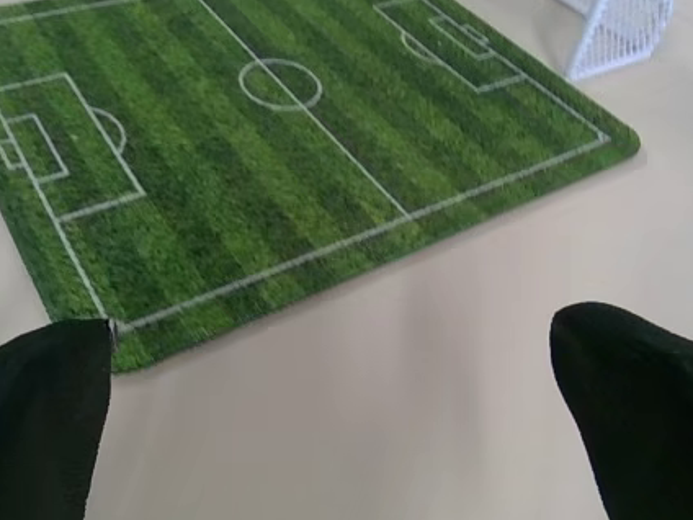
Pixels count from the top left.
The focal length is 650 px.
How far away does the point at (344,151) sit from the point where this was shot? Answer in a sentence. From the lens, the point at (344,151) is about 24.5 centimetres away.
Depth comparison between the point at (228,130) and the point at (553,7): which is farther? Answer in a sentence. Between the point at (228,130) and the point at (553,7), the object deeper in the scene is the point at (553,7).
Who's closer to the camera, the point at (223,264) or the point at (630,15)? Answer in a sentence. In the depth comparison of the point at (223,264) and the point at (630,15), the closer one is the point at (223,264).
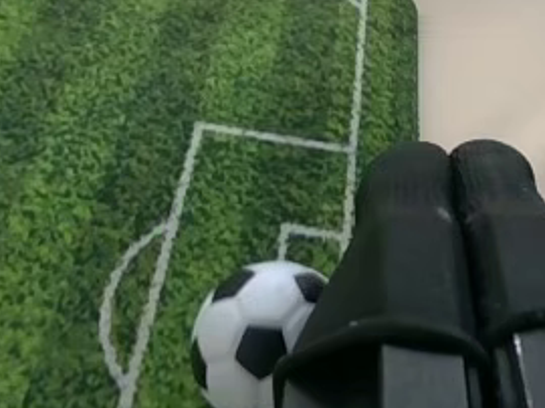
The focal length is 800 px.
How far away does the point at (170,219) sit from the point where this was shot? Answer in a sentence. From the lens, the point at (170,219) is about 14.7 centimetres away.
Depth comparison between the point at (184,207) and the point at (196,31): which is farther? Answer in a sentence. Between the point at (184,207) and the point at (196,31), the object deeper in the scene is the point at (196,31).
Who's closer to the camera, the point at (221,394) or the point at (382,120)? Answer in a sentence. In the depth comparison of the point at (221,394) and the point at (382,120), the closer one is the point at (221,394).
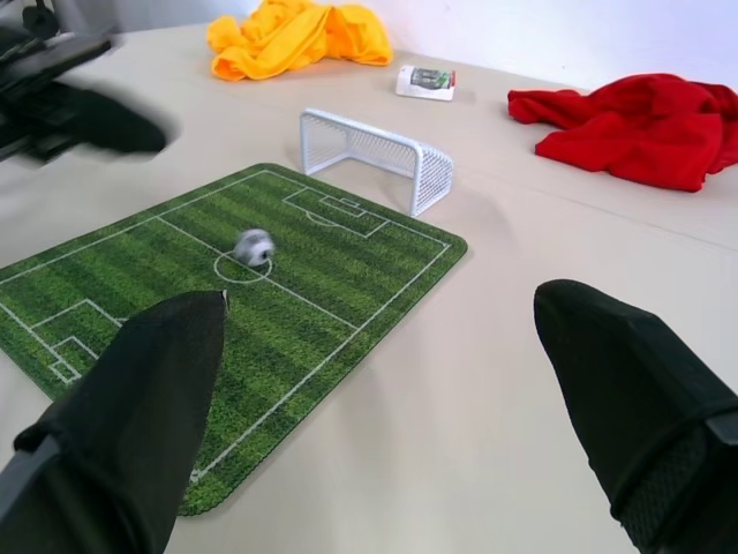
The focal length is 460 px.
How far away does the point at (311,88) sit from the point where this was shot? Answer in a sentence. From the lens, the point at (311,88) is about 60.2 centimetres away.
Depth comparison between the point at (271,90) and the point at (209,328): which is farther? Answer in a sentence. Between the point at (271,90) and the point at (209,328), the object deeper in the scene is the point at (271,90).
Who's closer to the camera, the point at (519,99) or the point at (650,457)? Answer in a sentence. In the depth comparison of the point at (519,99) and the point at (650,457), the closer one is the point at (650,457).
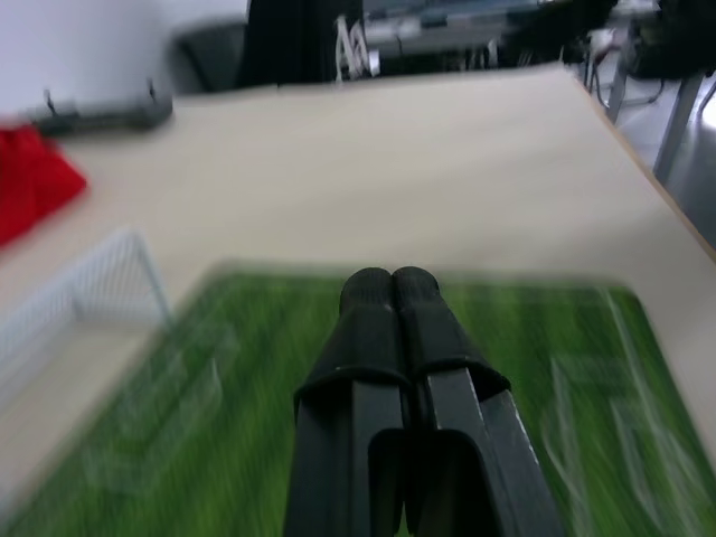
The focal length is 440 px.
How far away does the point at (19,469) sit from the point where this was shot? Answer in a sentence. From the lens, the point at (19,469) is about 19.7 centimetres away.
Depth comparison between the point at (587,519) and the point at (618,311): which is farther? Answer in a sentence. Between the point at (587,519) and the point at (618,311), the object deeper in the scene is the point at (618,311).
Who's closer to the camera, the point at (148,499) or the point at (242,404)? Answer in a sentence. In the depth comparison of the point at (148,499) and the point at (242,404), the closer one is the point at (148,499).
